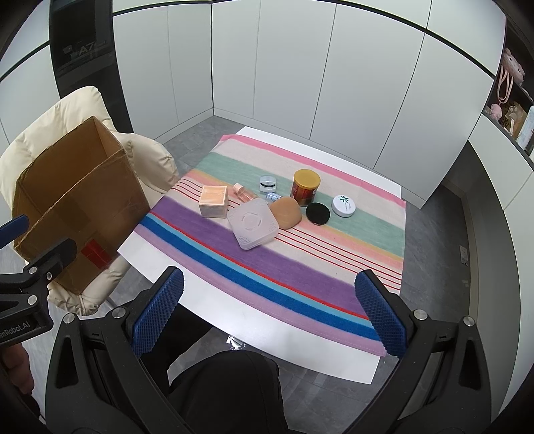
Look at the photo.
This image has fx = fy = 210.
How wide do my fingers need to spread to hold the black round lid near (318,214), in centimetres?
Roughly 5.6 centimetres.
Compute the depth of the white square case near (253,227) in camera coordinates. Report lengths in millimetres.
Around 371 millimetres.
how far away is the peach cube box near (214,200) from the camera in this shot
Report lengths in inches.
About 15.2 inches from the camera.
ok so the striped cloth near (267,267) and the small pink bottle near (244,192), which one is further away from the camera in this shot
It's the small pink bottle.
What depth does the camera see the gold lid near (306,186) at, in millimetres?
409 millimetres or so.
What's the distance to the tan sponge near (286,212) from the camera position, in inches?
About 16.2 inches from the camera.
